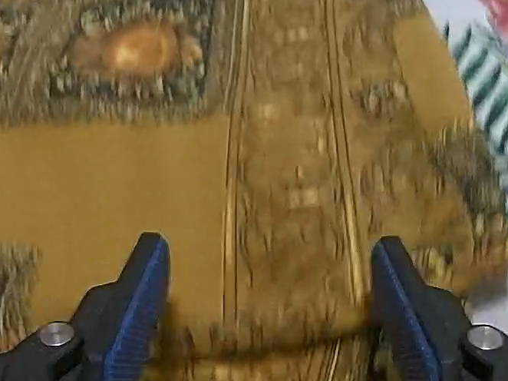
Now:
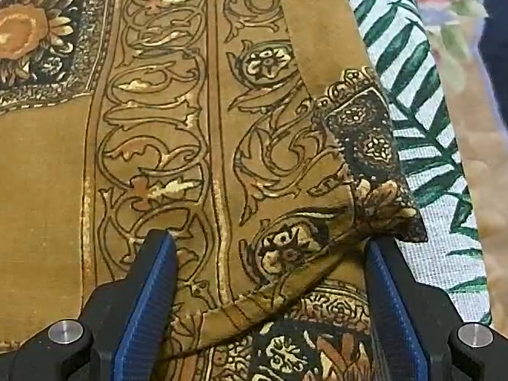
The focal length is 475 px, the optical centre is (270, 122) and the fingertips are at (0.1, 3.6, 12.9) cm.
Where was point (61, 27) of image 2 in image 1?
[191, 49]
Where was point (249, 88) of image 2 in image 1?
[370, 121]
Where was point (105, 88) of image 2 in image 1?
[241, 110]
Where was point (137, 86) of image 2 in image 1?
[270, 110]
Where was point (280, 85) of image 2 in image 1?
[397, 120]
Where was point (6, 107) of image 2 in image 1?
[143, 119]
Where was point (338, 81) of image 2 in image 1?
[448, 122]
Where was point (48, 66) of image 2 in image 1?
[182, 85]
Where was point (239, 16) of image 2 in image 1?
[358, 54]
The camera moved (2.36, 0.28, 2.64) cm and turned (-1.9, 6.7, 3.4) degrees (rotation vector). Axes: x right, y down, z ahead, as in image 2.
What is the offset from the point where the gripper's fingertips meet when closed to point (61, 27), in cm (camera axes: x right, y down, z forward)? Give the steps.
Match in image 1: (191, 49)
Lens distortion: too large to triangulate
Depth ≈ 16.4 cm
Right of the camera ≈ -7.9 cm
Down from the camera ≈ -3.6 cm
Offset = (right, down, depth) - fingertips = (-7.9, -3.6, 16.4) - (0.1, 3.6, 12.9) = (-8.0, -7.2, 3.5) cm
Between the fingers? no
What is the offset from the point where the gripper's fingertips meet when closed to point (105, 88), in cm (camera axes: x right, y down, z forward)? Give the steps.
Match in image 1: (241, 110)
Lens distortion: too large to triangulate
Depth ≈ 14.4 cm
Right of the camera ≈ -5.2 cm
Down from the camera ≈ -1.1 cm
Offset = (right, down, depth) - fingertips = (-5.2, -1.1, 14.4) - (0.1, 3.6, 12.9) = (-5.3, -4.7, 1.5) cm
Between the fingers? no
